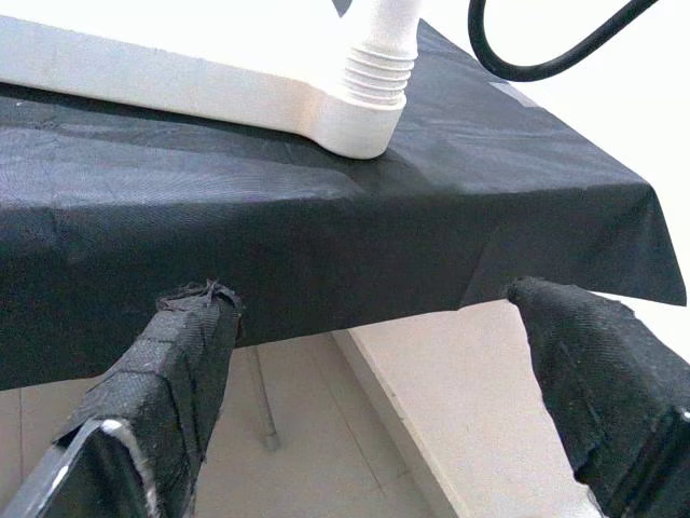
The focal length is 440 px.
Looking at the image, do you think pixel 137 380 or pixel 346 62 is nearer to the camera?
pixel 137 380

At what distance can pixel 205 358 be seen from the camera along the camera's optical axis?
8.1cm

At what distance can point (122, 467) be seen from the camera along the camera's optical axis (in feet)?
0.198

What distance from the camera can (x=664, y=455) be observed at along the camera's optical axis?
0.203ft

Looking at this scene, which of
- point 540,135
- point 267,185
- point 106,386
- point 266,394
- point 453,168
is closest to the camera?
point 106,386

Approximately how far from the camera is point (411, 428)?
0.832 meters

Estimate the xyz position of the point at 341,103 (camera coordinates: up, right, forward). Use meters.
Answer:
(0.086, -0.004, 0.240)

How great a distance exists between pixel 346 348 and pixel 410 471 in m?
0.269

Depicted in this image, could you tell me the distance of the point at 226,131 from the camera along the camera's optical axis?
24.4cm

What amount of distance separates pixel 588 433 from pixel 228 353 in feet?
0.231

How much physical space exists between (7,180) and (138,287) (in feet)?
0.211

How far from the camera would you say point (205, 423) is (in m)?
0.081

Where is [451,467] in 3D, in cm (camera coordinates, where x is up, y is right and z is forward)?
(-37.1, 18.3, 77.2)

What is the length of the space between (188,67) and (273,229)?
0.318ft

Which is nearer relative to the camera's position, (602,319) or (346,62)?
(602,319)

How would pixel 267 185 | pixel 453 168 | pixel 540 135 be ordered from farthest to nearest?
pixel 540 135 > pixel 453 168 > pixel 267 185

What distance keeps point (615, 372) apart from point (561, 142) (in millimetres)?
372

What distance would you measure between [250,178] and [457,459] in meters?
0.708

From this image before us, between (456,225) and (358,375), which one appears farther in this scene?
(358,375)

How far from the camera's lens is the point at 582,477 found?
74mm

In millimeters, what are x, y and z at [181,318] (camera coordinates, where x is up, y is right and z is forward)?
(-11, -30, 79)

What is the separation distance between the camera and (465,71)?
49.7 centimetres

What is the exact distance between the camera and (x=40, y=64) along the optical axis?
210 mm
